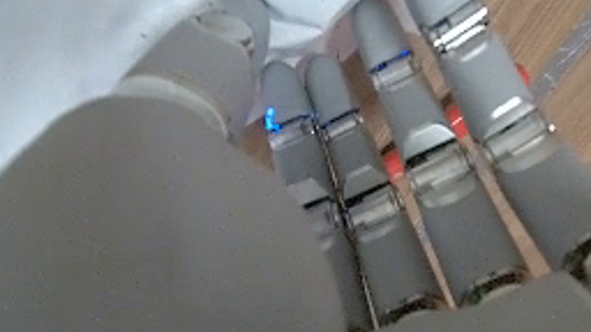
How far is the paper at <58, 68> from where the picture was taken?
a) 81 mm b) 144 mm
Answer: b)
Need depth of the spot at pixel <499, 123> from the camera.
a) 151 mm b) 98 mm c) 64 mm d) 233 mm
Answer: b)
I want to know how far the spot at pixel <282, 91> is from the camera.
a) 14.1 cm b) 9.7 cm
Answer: a)
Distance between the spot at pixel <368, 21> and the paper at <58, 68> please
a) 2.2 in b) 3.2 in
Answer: b)
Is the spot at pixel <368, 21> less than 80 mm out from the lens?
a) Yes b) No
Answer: b)
